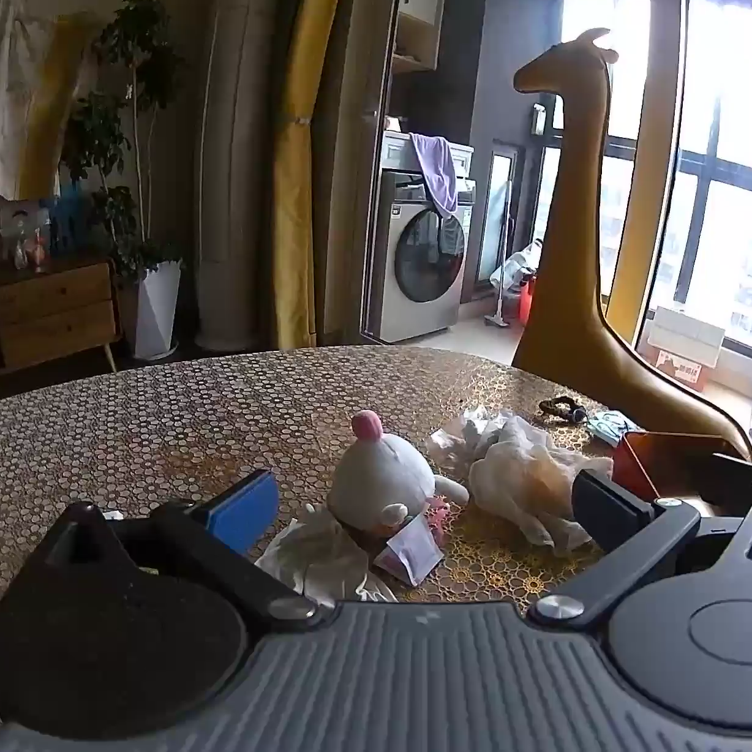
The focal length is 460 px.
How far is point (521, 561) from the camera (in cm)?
39.1
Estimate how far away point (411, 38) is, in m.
2.059
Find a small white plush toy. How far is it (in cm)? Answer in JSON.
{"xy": [384, 482], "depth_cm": 37.7}
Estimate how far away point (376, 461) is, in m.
0.386
